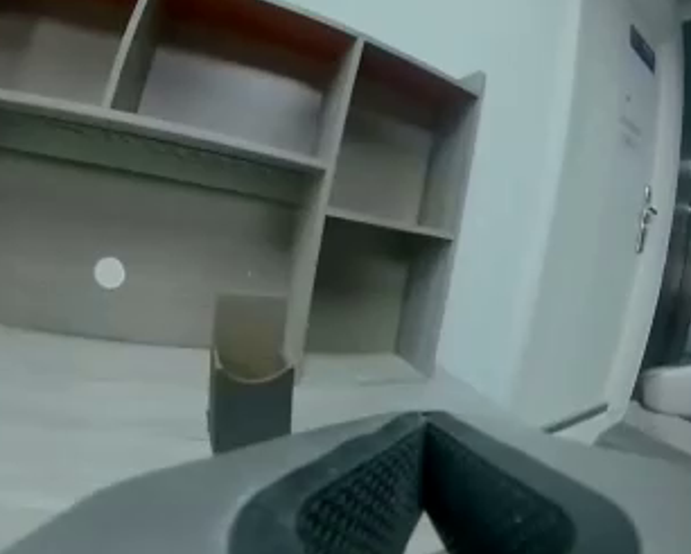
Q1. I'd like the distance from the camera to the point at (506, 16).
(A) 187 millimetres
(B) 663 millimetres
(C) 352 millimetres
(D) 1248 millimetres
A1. B

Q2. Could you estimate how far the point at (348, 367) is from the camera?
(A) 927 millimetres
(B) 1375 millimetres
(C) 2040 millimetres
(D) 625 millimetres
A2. D

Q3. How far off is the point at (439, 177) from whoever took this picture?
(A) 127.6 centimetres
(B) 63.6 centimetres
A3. B

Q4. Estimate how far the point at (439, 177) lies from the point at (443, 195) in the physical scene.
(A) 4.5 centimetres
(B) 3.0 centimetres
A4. A

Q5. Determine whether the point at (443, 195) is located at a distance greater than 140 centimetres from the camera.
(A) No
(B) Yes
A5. A

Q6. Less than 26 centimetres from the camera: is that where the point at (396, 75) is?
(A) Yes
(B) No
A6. B

